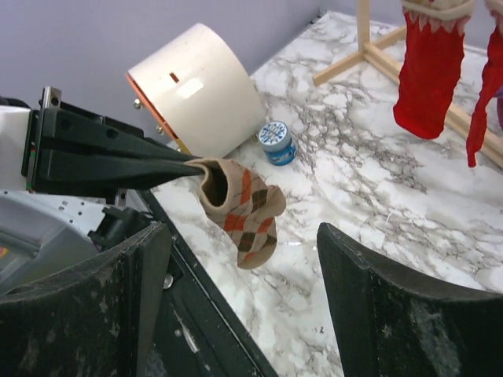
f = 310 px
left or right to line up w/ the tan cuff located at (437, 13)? Right
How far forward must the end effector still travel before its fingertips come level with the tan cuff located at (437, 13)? Around 234 mm
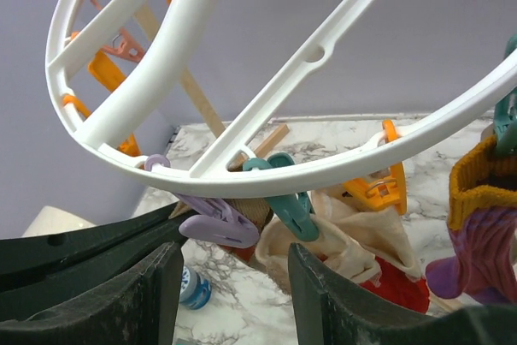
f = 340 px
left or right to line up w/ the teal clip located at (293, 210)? Right
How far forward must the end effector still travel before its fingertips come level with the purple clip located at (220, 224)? Around 32 mm
